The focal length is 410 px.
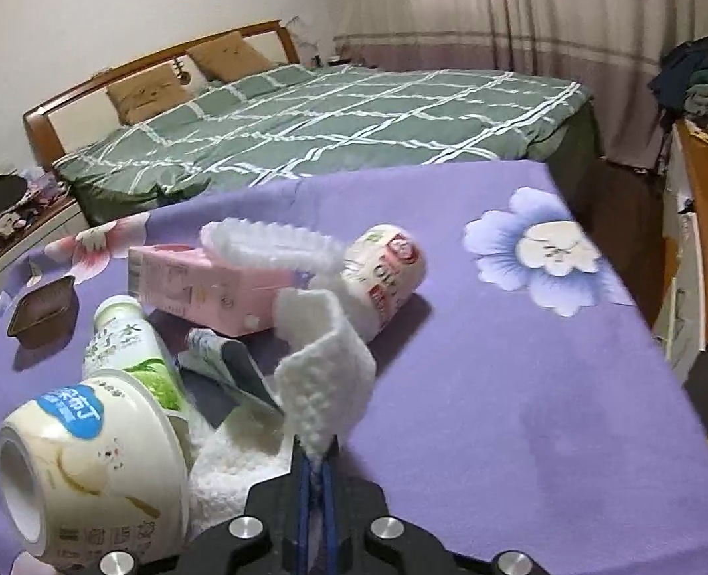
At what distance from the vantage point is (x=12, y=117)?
58.49 inches

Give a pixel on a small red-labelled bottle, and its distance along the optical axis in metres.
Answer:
[382,277], 0.223 metres

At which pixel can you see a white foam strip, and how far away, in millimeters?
(323, 372), 126 millimeters

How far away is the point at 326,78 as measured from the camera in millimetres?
2259

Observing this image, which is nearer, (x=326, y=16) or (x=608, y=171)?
(x=608, y=171)

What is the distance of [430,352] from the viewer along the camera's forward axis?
0.224m

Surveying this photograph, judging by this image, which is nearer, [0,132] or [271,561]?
[271,561]

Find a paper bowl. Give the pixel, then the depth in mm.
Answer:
[97, 477], 108 mm

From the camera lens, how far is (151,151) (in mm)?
1586

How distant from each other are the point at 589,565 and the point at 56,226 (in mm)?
2116

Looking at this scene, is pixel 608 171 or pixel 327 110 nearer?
pixel 327 110

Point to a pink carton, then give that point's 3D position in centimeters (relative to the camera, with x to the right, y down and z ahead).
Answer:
(210, 289), at (-8.2, 0.0, 22.5)

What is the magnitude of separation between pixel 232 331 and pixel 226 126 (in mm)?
1648

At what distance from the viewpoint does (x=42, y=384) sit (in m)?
0.247

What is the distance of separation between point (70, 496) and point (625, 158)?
116.90 inches

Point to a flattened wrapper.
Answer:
[223, 364]

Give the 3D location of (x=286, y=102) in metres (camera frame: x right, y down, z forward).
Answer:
(-0.301, -0.904, 1.816)

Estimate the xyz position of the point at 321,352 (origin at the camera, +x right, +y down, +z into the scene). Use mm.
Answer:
(-10, 20, 128)

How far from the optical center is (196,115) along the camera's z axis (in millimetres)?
1885

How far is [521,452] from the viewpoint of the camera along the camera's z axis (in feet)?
0.548

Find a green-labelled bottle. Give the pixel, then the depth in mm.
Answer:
(127, 355), 176 mm

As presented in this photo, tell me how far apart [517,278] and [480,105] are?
1.247 metres

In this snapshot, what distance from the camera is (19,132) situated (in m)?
1.547
